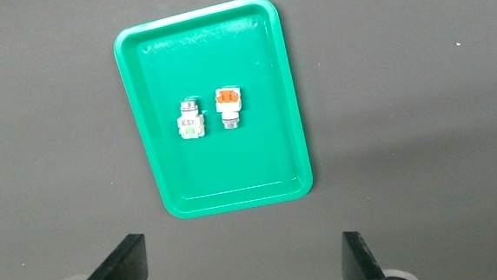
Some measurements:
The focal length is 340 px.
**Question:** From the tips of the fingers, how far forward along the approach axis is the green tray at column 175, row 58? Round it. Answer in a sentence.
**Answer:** Looking down the gripper's axis, the fingertips are behind the green tray at column 175, row 58 by 40 centimetres.

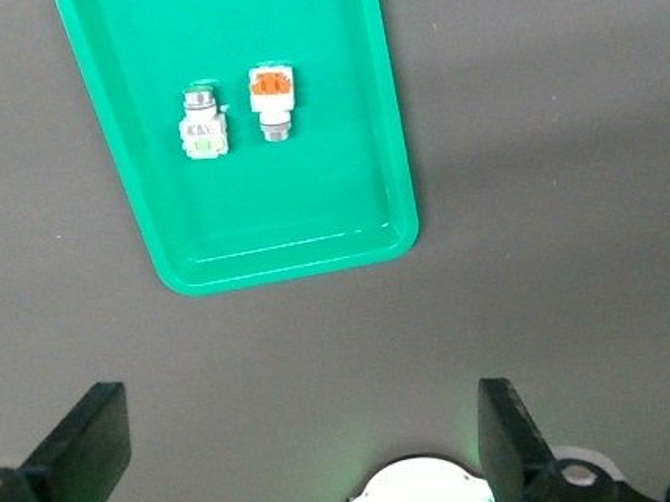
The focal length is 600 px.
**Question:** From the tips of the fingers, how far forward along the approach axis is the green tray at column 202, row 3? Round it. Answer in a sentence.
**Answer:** Looking down the gripper's axis, the fingertips are behind the green tray at column 202, row 3 by 38 centimetres.

